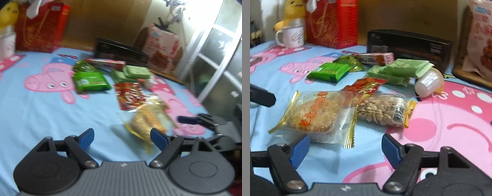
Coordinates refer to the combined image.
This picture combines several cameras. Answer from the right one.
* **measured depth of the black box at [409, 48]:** 0.358 meters
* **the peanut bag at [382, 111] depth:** 0.213 meters
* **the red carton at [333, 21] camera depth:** 0.517 meters
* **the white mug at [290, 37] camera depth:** 0.546 meters
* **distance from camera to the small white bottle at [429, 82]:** 0.268 meters
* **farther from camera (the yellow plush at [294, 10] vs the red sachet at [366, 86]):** The yellow plush
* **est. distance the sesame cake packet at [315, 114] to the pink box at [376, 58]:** 0.220 meters
